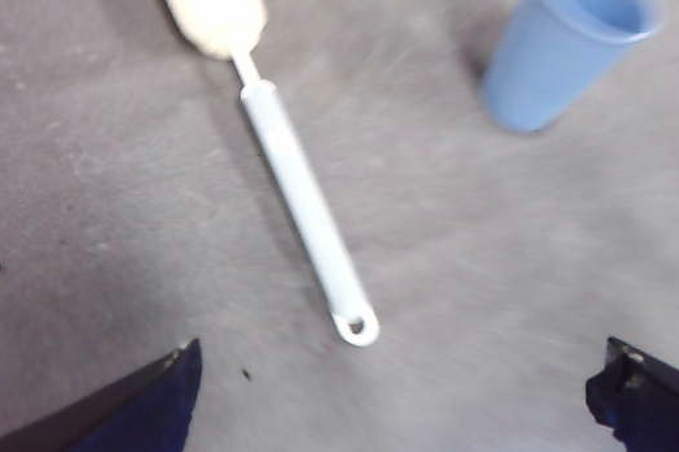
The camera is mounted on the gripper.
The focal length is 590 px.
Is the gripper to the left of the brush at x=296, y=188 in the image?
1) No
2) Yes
1) No
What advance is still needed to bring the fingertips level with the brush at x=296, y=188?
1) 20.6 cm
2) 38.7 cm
1) 20.6 cm
